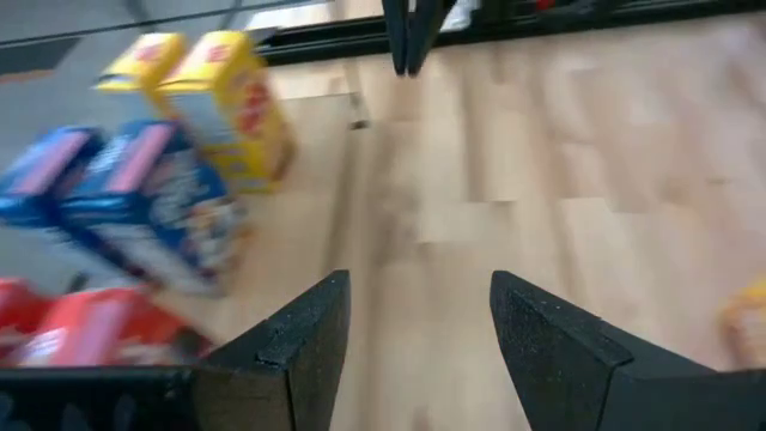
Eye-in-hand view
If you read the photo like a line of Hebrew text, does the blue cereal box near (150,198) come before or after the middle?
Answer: after
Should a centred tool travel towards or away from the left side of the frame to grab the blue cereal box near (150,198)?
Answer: towards
